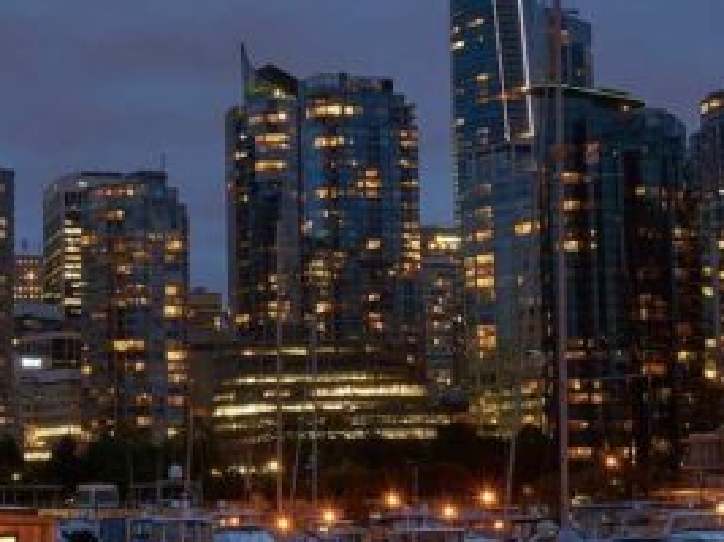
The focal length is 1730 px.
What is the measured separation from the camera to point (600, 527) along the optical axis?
65304mm

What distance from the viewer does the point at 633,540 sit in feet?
184

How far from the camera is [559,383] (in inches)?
1517

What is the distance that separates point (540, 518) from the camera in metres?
58.9

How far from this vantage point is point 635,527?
7312cm
